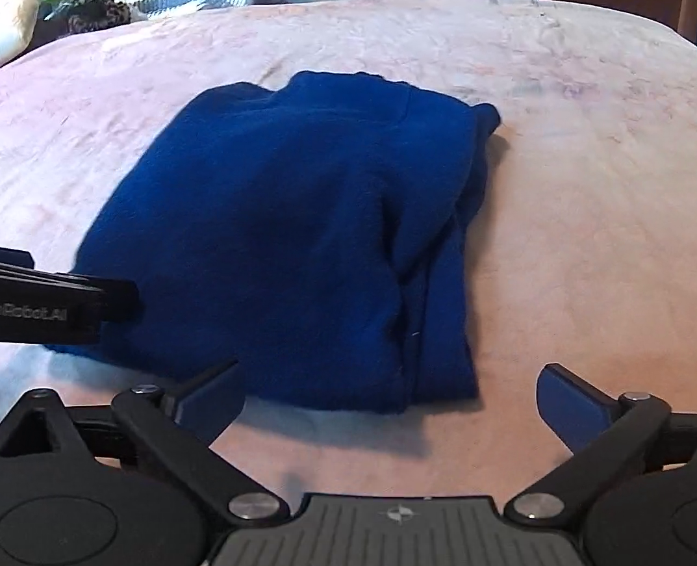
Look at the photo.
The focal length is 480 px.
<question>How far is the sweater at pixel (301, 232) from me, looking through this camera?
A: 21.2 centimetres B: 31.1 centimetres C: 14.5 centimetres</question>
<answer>A</answer>
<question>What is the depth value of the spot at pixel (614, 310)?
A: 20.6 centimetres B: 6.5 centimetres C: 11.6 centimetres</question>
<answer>A</answer>
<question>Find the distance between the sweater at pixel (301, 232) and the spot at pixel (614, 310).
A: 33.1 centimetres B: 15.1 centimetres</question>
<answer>B</answer>
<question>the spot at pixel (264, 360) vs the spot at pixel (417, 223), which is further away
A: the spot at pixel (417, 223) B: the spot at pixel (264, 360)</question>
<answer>A</answer>
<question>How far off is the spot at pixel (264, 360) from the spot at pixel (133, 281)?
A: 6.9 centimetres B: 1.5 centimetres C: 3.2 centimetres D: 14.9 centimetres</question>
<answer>A</answer>
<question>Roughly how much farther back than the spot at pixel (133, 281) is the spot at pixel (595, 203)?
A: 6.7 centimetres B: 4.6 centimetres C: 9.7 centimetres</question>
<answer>A</answer>
